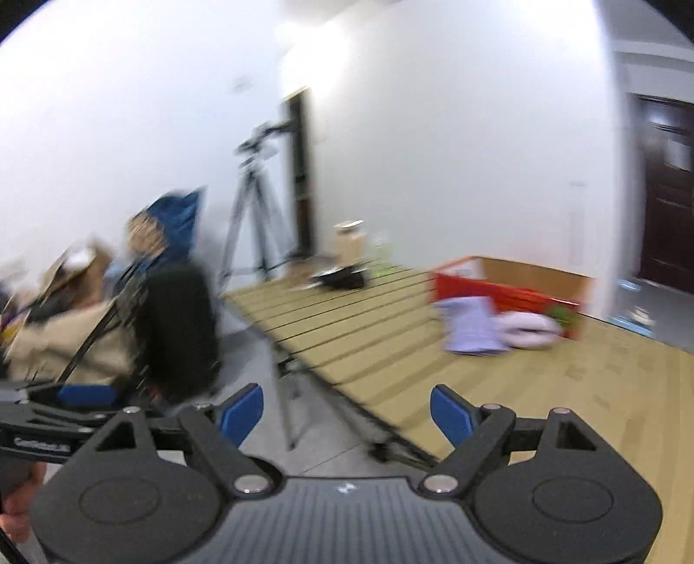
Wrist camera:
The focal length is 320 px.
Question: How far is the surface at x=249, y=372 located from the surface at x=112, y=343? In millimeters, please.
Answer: 686 mm

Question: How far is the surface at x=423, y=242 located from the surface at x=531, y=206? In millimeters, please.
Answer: 894 mm

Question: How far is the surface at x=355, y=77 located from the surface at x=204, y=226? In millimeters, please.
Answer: 2043 mm

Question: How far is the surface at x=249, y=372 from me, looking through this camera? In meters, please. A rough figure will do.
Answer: 1.41 m

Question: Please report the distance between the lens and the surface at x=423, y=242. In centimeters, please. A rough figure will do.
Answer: 228 cm

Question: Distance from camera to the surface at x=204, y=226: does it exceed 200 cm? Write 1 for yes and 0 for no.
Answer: 0

